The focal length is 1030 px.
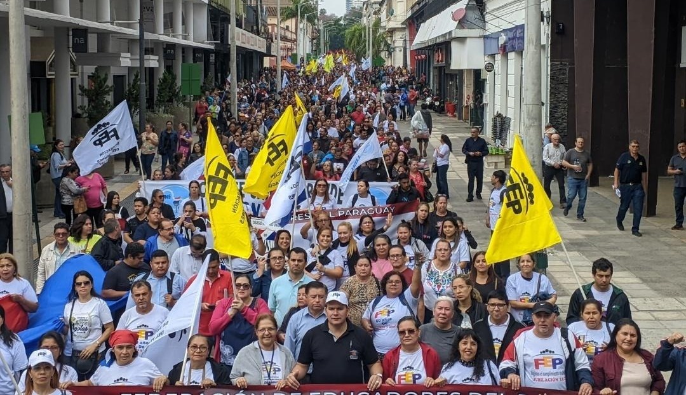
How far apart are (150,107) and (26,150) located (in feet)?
94.1

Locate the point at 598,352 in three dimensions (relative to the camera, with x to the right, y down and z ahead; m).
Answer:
(1.89, 1.14, 7.59)

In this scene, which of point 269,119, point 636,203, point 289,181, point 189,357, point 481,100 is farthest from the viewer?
point 481,100

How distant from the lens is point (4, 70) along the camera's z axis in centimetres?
2302

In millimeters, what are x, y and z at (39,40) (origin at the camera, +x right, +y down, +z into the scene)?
(-8521, -4417, 28875)

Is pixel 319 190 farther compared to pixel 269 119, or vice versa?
pixel 269 119

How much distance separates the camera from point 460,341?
23.2 ft

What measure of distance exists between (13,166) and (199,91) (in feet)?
65.3

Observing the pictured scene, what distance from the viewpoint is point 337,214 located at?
46.5 feet

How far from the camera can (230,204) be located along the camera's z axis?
9766mm

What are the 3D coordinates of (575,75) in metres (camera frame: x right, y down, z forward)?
(5.67, -2.99, 25.11)

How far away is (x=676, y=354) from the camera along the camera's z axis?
6980mm

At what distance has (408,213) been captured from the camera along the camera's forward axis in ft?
47.2

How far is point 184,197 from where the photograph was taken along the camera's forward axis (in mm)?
15969

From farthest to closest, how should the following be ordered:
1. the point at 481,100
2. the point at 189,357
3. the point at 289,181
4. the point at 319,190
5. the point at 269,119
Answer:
the point at 481,100
the point at 269,119
the point at 319,190
the point at 289,181
the point at 189,357

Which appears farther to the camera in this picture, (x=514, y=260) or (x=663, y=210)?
(x=663, y=210)

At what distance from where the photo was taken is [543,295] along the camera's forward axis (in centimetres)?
906

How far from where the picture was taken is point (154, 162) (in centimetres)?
3003

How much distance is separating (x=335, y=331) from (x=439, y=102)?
159 ft

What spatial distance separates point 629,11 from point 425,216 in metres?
10.3

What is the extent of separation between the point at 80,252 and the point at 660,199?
1406 cm

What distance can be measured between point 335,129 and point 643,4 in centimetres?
861

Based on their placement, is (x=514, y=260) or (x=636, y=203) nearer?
(x=514, y=260)
